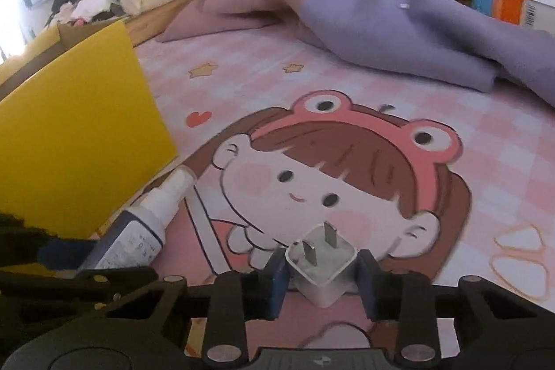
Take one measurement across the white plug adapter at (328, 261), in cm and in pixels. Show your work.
Actual size ≈ 2.8 cm
Edge pixels: (300, 292), (347, 241)
Size in pixels = sqrt((347 - 300)^2 + (292 - 241)^2) = 69 px
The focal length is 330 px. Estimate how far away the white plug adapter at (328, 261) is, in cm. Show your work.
Distance from the camera = focal length * actual size / size in pixels = 330 * 2.8 / 69 = 13.4 cm
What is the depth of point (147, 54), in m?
0.414
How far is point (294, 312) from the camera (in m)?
0.151
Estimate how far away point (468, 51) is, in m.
0.257
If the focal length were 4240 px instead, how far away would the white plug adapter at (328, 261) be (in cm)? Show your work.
Distance from the camera = focal length * actual size / size in pixels = 4240 * 2.8 / 69 = 172.1 cm
